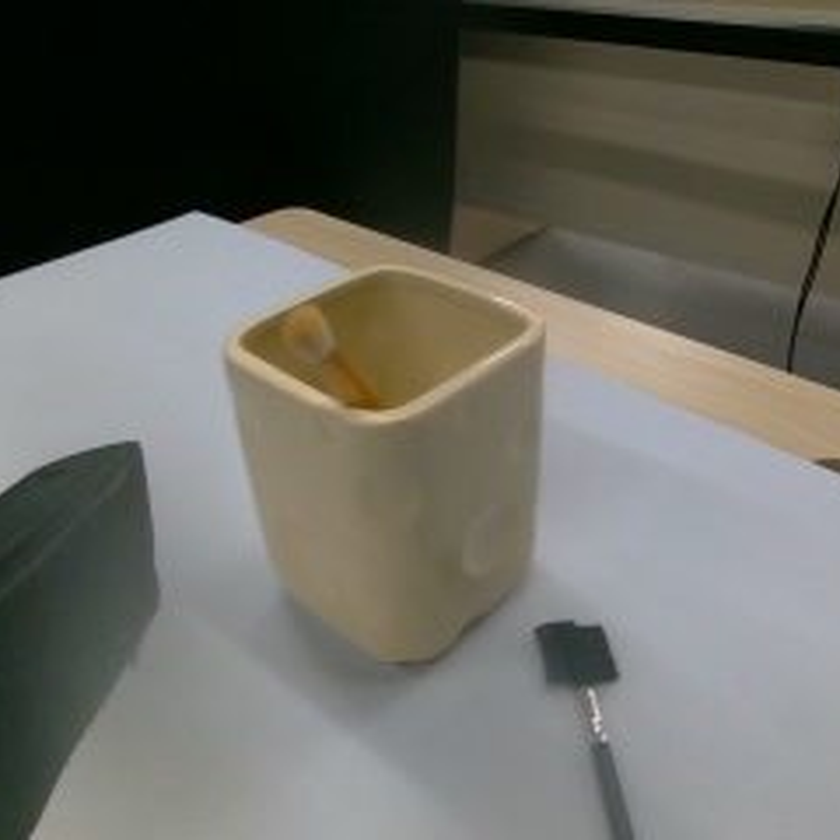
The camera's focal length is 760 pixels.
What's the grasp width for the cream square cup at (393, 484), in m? The span of the cream square cup at (393, 484) from edge to edge is 0.097 metres.
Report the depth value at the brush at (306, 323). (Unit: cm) The distance from the camera to the brush at (306, 323) is 17.9 centimetres.
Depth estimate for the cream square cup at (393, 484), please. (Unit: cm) The estimated depth of the cream square cup at (393, 484) from the camera is 21.4 centimetres.
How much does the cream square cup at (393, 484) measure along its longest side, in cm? The real-world length of the cream square cup at (393, 484) comes to approximately 13.8 centimetres.
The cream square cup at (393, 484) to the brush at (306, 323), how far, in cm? Straight-line distance, the cream square cup at (393, 484) to the brush at (306, 323): 5.7 centimetres.
